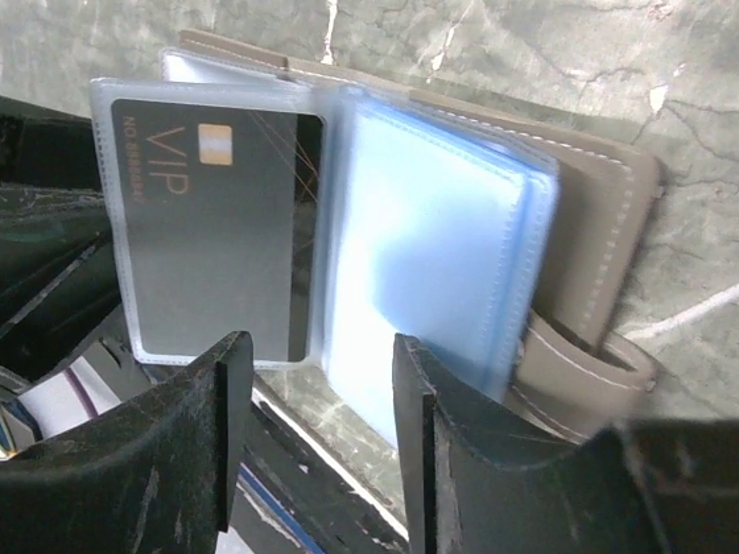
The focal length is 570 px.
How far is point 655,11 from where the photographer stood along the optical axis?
0.104 m

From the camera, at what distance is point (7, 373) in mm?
163

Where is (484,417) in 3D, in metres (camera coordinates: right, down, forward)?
(0.018, 0.022, 0.089)

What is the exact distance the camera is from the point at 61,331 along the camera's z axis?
0.176m

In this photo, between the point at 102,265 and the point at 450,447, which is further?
the point at 102,265

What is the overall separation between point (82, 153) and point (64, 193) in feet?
0.120

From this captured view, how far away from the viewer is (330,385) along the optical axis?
194 mm

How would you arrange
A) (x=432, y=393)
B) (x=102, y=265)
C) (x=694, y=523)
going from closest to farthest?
(x=694, y=523) < (x=432, y=393) < (x=102, y=265)

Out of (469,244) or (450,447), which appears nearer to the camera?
(450,447)

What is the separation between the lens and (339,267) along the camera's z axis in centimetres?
16.8

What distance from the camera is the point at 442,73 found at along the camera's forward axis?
136mm

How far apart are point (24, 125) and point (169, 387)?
4.65 inches

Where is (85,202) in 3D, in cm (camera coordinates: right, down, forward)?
(-8.0, -2.1, 15.7)

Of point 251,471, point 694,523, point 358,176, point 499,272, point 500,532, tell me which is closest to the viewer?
point 694,523

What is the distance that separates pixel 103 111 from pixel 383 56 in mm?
73

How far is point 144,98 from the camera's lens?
14.1 cm

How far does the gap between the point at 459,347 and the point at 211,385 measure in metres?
0.061

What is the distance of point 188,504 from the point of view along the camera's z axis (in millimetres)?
86

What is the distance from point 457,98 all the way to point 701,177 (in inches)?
2.15

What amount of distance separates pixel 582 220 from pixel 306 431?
5.98 inches

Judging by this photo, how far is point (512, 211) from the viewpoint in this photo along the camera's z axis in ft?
0.382

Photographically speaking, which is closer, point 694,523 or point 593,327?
point 694,523

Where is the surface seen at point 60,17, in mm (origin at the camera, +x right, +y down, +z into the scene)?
(-141, -118, 253)
